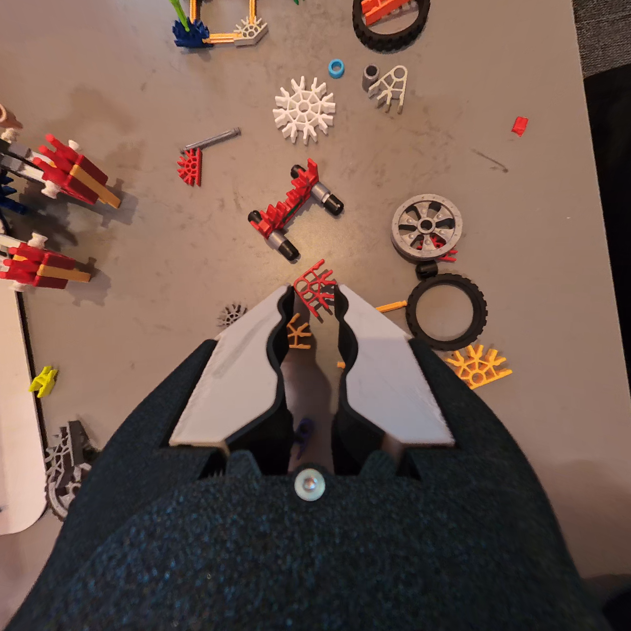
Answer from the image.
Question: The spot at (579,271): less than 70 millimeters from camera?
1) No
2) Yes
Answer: 1

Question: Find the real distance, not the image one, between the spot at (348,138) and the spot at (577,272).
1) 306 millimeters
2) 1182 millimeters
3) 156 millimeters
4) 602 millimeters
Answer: 3

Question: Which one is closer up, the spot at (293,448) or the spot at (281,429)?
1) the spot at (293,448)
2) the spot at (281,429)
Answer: 2

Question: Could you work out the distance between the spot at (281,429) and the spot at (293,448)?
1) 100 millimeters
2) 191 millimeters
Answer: 1

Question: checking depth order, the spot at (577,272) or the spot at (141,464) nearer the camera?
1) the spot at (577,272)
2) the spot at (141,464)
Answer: 2

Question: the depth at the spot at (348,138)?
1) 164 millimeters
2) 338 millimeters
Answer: 1

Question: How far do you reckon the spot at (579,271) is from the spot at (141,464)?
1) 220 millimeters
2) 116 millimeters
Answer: 1

